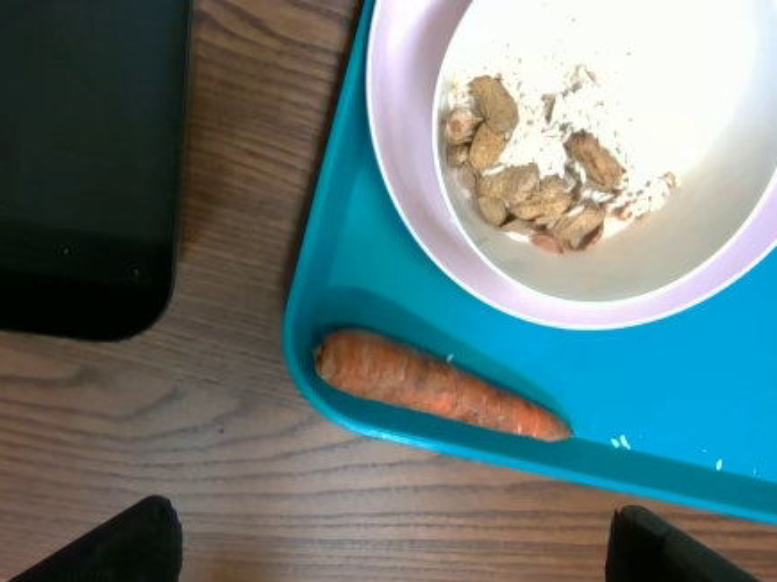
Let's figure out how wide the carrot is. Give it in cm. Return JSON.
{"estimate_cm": 2.2}
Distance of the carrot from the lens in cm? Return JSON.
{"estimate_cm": 23.0}
